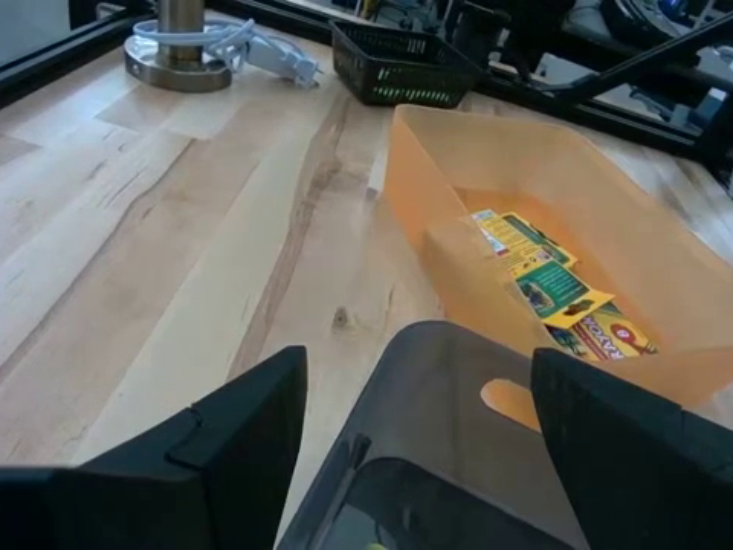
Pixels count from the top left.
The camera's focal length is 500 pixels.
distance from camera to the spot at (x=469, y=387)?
About 199 mm

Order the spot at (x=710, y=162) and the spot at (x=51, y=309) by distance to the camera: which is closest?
The spot at (x=51, y=309)

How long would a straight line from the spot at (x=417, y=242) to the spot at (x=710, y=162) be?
About 564 mm

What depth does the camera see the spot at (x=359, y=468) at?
About 220 mm

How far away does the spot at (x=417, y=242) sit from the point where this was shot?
About 353 mm

